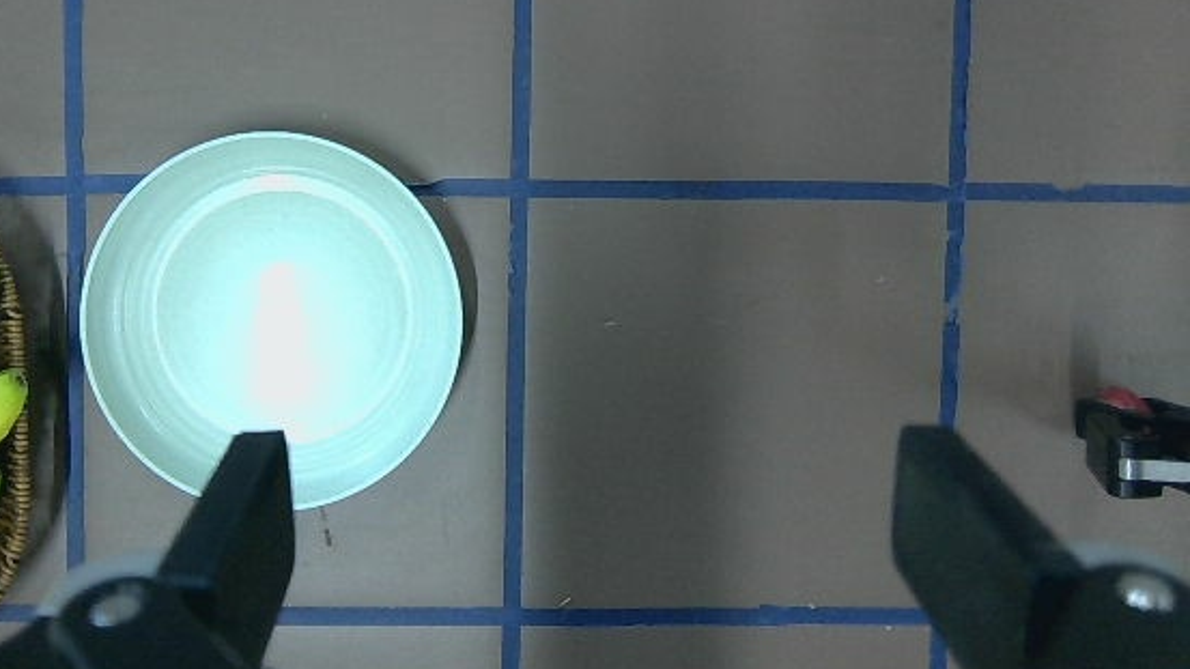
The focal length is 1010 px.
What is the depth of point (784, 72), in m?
0.536
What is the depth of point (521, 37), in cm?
53.3
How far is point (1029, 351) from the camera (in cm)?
54.9
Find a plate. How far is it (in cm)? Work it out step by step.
Location: (270, 287)
Edge pixels: (81, 293), (459, 340)
Span in pixels = sqrt((459 - 81)^2 + (340 - 293)^2) = 381 px
Physical span ≈ 19.4 cm
Distance = focal length * physical span / span in pixels = 1010 * 19.4 / 381 = 51.4 cm
